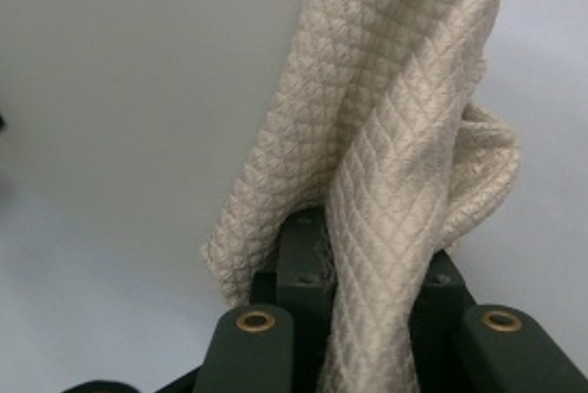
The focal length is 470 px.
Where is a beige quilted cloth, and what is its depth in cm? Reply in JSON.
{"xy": [385, 181], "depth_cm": 8.1}
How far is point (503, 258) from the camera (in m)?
0.131
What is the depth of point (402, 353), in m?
0.074
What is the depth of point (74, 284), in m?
0.167
